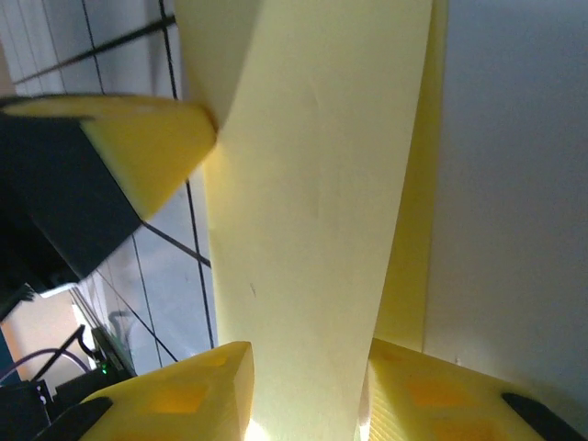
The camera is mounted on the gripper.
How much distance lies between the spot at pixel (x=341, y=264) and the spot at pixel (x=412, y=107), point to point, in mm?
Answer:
About 46 mm apart.
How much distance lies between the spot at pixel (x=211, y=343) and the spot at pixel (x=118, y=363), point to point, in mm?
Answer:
About 320 mm apart.
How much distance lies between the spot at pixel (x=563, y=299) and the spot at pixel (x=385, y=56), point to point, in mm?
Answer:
About 56 mm apart.
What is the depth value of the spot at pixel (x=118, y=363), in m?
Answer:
0.441 m.
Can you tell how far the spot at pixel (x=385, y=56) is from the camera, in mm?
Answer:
The camera is 74 mm from the spot at pixel (x=385, y=56).
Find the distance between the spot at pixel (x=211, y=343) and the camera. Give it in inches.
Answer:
About 7.6 in.
